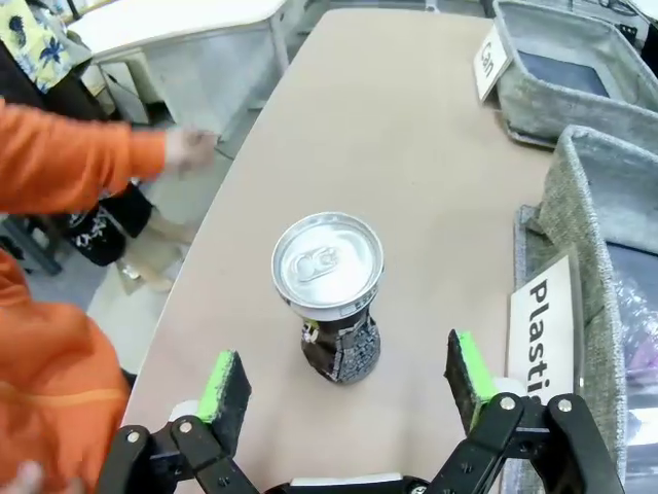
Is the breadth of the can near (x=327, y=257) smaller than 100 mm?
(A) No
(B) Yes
(B) Yes
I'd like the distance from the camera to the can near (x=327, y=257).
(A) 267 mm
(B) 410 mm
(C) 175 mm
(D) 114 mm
(C) 175 mm
